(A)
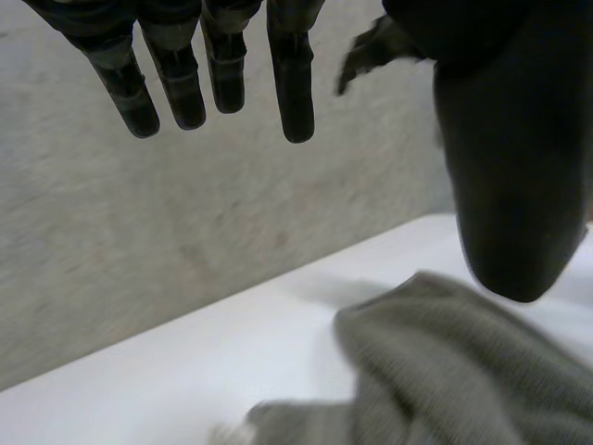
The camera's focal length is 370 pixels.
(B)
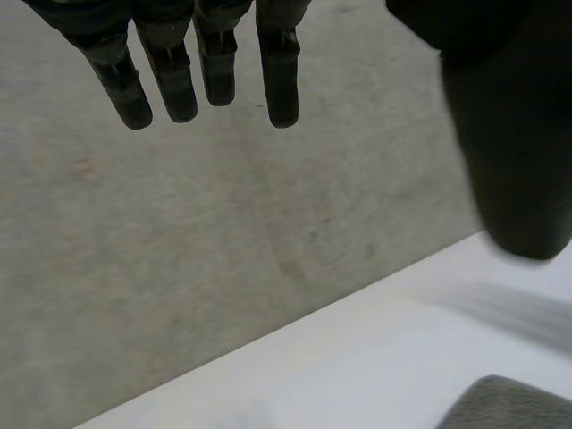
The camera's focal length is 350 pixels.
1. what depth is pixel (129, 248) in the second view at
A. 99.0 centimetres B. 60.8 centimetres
B.
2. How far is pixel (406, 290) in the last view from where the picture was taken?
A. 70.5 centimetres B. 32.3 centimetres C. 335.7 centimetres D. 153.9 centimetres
A.
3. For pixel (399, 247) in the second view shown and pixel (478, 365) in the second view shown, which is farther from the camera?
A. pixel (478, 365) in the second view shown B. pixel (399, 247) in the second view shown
B.
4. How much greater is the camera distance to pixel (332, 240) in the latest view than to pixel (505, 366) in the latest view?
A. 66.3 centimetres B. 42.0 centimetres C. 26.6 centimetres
C.
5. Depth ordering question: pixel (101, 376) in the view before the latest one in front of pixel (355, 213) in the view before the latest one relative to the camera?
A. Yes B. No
A.
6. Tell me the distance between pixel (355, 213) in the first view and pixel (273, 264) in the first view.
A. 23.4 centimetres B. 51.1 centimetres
A.
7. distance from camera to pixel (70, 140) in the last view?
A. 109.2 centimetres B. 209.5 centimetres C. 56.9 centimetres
C.
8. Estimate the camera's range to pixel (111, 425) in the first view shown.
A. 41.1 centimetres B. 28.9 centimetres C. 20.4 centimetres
A.
